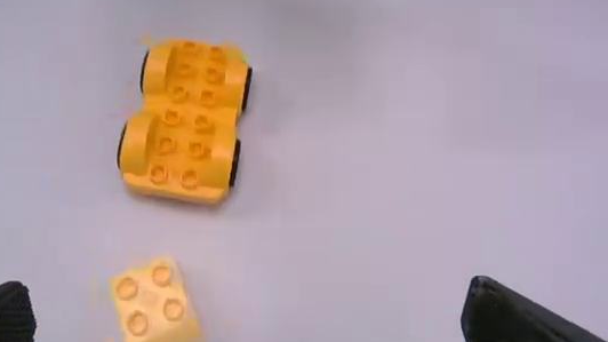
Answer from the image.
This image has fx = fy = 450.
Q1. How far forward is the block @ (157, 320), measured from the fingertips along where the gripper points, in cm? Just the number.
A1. 7.1

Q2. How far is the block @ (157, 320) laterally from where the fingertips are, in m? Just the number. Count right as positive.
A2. -0.039

